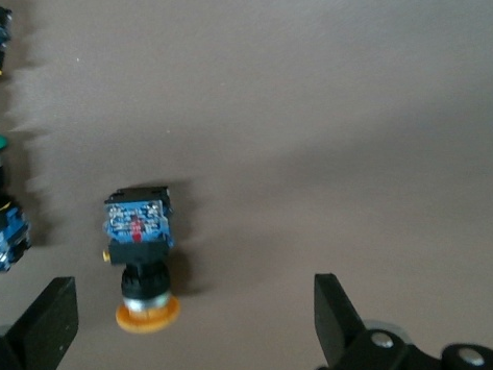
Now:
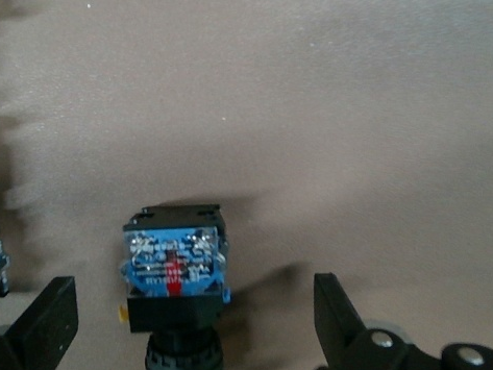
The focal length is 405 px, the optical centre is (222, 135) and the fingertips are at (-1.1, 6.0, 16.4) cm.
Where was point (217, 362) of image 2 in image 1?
[165, 282]
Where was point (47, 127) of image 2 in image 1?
[53, 138]
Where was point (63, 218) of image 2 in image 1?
[65, 197]
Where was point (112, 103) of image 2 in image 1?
[95, 122]
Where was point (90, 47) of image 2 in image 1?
[79, 86]
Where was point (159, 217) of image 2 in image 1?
[127, 195]
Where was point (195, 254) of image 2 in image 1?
[148, 217]
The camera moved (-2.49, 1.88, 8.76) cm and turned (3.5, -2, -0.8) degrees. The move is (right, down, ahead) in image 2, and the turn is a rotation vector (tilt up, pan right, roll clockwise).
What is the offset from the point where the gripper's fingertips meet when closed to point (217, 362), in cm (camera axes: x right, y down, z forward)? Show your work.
In image 1: (165, 282)
Lens distortion: small
Without the rotation = (165, 282) rotated by (-3.5, 2, 0.8) degrees = (176, 309)
Disparity in y = 309 - 362 = -53 px
Pixels from centre = 309 - 135 = 174 px
Depth = (focal length * move down - pixels from centre * move ahead) / disparity = (405 * 1.88 - 174 * 8.76) / (-53) = (761.4 - 1524.24) / (-53) = -762.84 / (-53) = 14.4 cm
Right of the camera = (x - centre x) * depth / focal length = (217 - 222) * 14.4 / 405 = -0.2 cm
Down from the camera = (y - centre y) * depth / focal length = (362 - 135) * 14.4 / 405 = 8.1 cm
Offset = (right, down, depth) - fingertips = (-0.2, 8.1, 14.4) - (-1.1, 6.0, 16.4) = (0.9, 2.1, -2.0) cm
Would closing now pinch that exact spot? no
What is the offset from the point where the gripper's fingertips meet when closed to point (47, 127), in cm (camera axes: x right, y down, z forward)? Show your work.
In image 1: (53, 138)
Lens distortion: small
Without the rotation = (53, 138) rotated by (-3.5, 2, 0.8) degrees = (69, 160)
Disparity in y = 160 - 127 = 33 px
Pixels from centre = 160 - 135 = 25 px
Depth = (focal length * move down - pixels from centre * move ahead) / disparity = (405 * 1.88 - 25 * 8.76) / 33 = (761.4 - 219) / 33 = 542.4 / 33 = 16.4 cm
Right of the camera = (x - centre x) * depth / focal length = (47 - 222) * 16.4 / 405 = -7.1 cm
Down from the camera = (y - centre y) * depth / focal length = (127 - 135) * 16.4 / 405 = -0.3 cm
Offset = (right, down, depth) - fingertips = (-7.1, -0.3, 16.4) - (-1.1, 6.0, 16.4) = (-6.0, -6.3, 0.0) cm
Would closing now pinch that exact spot? no
